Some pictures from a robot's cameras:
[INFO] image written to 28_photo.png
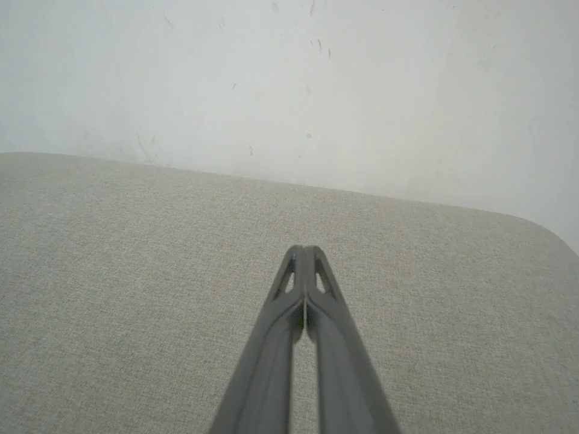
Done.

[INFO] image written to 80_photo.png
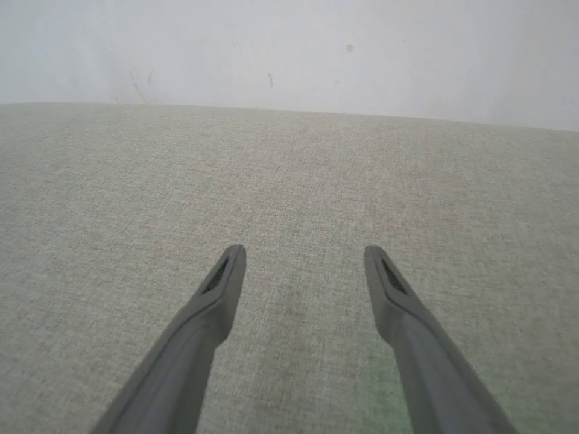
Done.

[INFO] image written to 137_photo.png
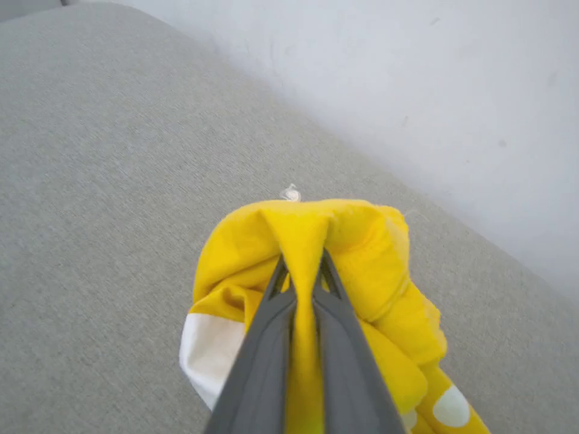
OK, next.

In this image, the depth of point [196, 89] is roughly 37.3 cm.
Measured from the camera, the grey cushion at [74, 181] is 25.8 cm away.
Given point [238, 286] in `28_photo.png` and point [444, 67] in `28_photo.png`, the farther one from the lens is point [444, 67] in `28_photo.png`.
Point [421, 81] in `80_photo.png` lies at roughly 42.1 cm from the camera.
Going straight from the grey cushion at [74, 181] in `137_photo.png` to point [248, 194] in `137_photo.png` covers 14.7 cm.
